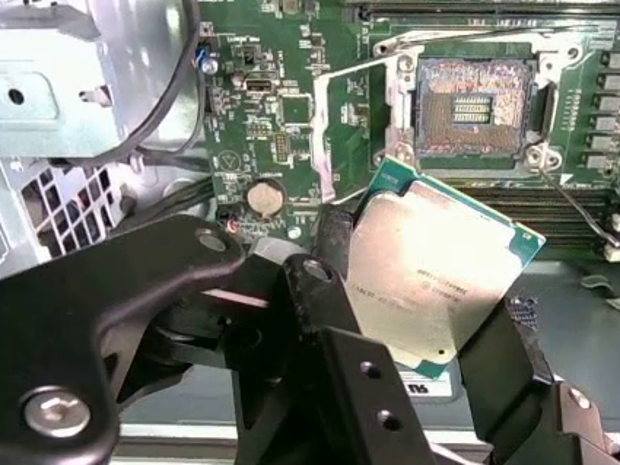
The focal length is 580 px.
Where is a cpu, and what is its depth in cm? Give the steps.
Pixel: (432, 277)
Opposite edges: (350, 235), (491, 309)
Span in pixels = sqrt((491 - 350)^2 + (309 - 235)^2) = 159 px
True span ≈ 4.2 cm
Depth = focal length * true span / span in pixels = 580 * 4.2 / 159 = 15.3 cm
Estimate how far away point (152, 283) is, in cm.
8.8
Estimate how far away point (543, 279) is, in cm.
34.7
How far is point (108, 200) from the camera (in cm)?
33.5
